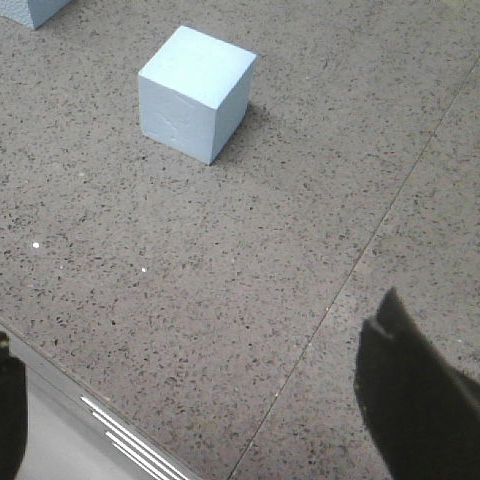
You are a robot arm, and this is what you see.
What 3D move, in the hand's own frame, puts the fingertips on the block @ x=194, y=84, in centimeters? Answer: 0.7 cm right, 4.6 cm up, 23.6 cm forward.
